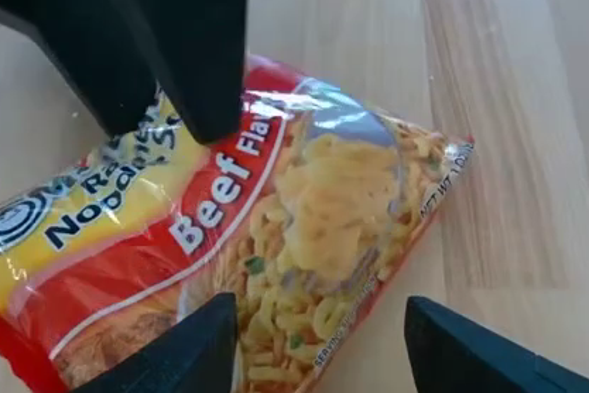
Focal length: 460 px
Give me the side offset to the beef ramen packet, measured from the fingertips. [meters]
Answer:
left 0.010 meters
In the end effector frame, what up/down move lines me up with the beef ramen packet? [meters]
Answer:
up 0.022 meters
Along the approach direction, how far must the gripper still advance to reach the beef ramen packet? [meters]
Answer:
around 0.008 meters
